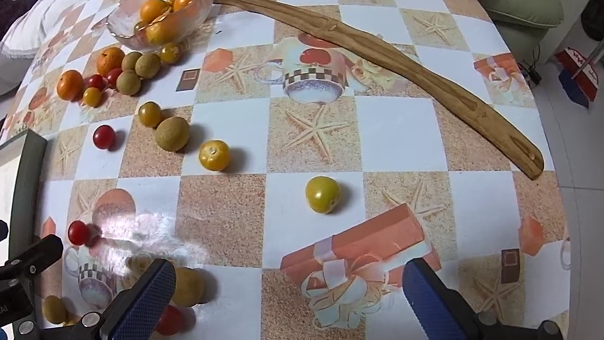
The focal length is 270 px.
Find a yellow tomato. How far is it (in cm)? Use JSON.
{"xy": [322, 194], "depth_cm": 16.0}
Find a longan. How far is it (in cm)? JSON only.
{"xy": [189, 286], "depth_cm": 15.1}
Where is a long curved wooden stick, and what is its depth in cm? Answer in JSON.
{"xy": [382, 59], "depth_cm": 19.7}
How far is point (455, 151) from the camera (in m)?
0.18
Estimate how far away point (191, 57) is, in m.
0.23
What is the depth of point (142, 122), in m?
0.20
